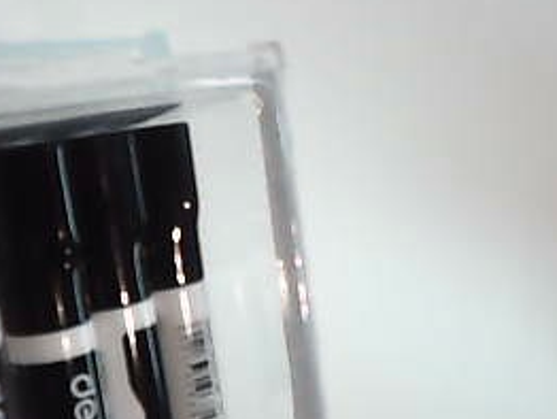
The depth of the box at (283,283) is twenty-four centimetres.
The distance of point (519,177) from the box at (283,283) is about fifteen centimetres.
Comparing point (473,383) and point (360,317), the more distant object is point (473,383).
The straight-line distance between point (279,262) and point (360,317) is four centimetres.
The estimated depth of point (519,177) from the camera is thirty-six centimetres.
Between point (47,156) and point (279,262), the one more in the foreground is point (47,156).
In the comparison between point (349,37) and point (477,300), the closer to the camera is point (349,37).
A straight line from point (477,300) to point (473,383) would be three centimetres long.
